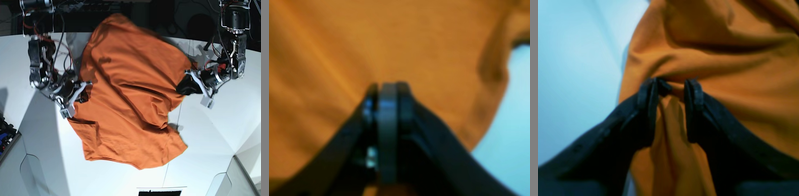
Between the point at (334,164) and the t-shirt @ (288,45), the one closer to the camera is the point at (334,164).
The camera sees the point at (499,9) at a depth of 0.12 m.
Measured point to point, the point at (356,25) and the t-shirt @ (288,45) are 0.04 m apart.
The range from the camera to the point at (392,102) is 0.09 m.
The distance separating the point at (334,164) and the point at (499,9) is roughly 0.10 m.
